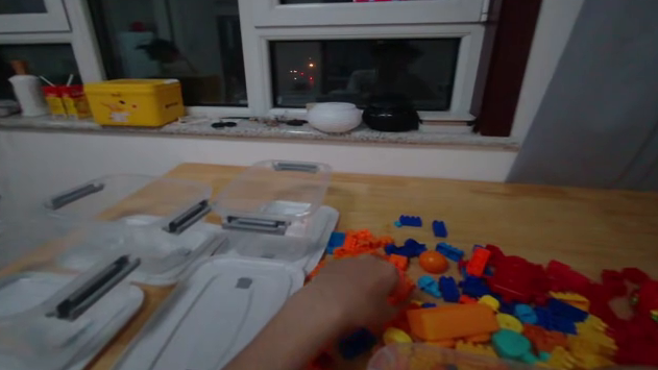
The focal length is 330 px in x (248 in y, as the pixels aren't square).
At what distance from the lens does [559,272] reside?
54.5 cm

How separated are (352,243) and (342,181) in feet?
0.99

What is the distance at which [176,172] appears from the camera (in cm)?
85.3

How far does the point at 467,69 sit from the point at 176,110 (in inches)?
32.43

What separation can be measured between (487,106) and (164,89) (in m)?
0.83

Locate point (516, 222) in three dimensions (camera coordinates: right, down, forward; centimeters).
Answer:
(36.5, 8.9, 71.0)

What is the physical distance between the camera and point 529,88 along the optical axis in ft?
2.30

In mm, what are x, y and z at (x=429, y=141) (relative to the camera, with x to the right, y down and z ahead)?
(243, -144, 811)

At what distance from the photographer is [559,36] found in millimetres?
614

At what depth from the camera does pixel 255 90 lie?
0.92 meters

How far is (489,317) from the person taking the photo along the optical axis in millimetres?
444

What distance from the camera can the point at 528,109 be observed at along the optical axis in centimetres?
73.7

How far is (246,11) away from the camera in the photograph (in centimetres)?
77.1

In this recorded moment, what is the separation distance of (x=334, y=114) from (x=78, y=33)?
0.84 metres

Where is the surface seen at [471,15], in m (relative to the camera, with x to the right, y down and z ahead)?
(0.341, -0.534, 0.714)

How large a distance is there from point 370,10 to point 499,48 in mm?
323

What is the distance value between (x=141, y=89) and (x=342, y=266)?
0.79 m

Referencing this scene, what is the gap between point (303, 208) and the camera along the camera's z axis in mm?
699
